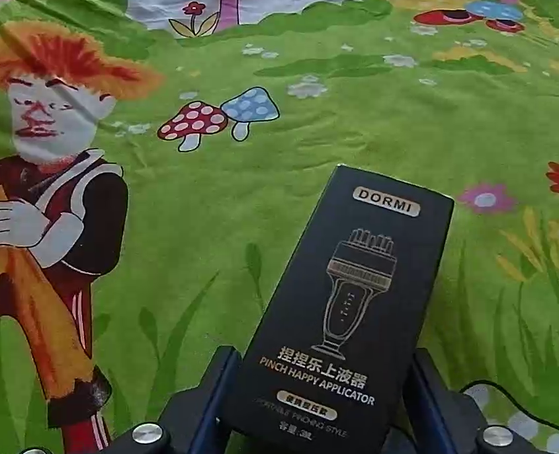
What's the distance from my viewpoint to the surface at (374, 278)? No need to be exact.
That's 10 centimeters.
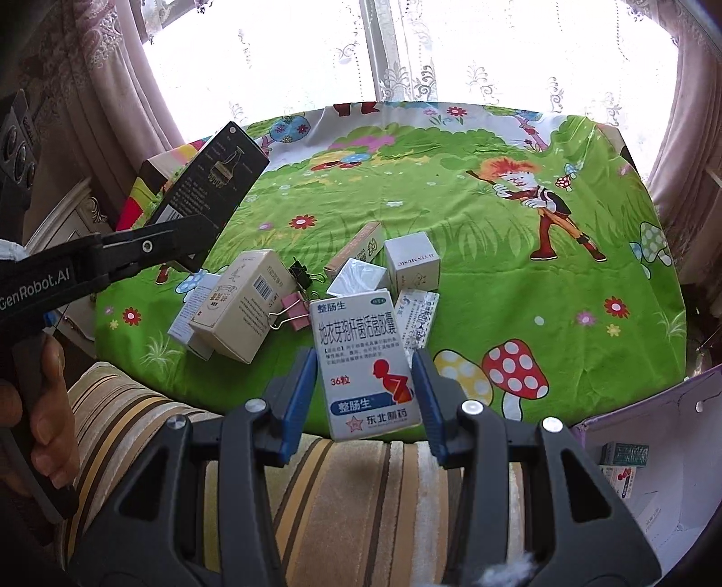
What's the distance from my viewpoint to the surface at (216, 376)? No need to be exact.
That's 23 centimeters.
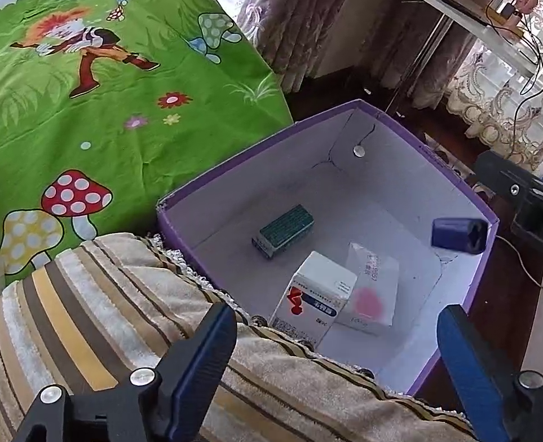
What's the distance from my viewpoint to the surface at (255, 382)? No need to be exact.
That's 13 centimeters.
